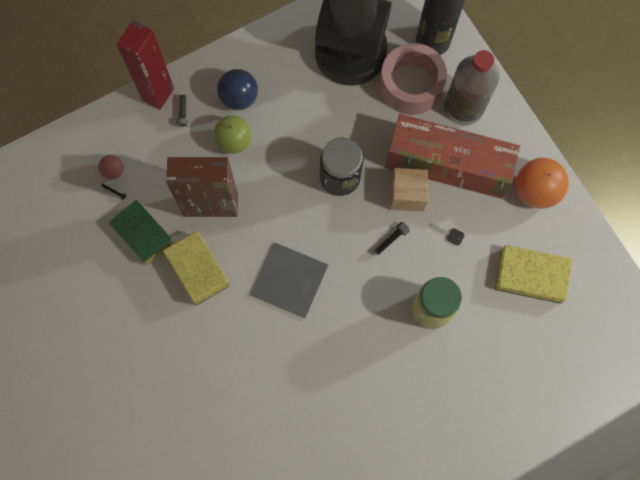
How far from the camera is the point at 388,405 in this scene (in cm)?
126.3

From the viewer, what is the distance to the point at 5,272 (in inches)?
51.61

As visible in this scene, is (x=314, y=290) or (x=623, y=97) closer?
(x=314, y=290)

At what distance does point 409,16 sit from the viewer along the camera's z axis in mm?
1434

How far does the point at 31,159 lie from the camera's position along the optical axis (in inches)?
53.55

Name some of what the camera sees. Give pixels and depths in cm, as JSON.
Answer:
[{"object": "bottle", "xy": [471, 88], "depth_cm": 126.5}]

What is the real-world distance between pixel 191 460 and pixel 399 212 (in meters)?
0.50

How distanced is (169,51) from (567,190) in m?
1.48

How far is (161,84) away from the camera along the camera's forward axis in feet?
4.38

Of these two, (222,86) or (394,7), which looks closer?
(222,86)

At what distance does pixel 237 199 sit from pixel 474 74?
0.41 meters

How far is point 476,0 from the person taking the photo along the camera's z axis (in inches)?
98.34

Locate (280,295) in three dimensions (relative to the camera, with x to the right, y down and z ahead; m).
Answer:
(-0.061, 0.086, 1.301)

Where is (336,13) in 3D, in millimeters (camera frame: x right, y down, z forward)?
(24, -325, 1207)

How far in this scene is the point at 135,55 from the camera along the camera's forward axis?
3.947 ft

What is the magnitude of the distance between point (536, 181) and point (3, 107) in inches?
66.22

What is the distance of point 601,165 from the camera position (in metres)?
2.37

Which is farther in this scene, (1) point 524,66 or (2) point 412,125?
(1) point 524,66
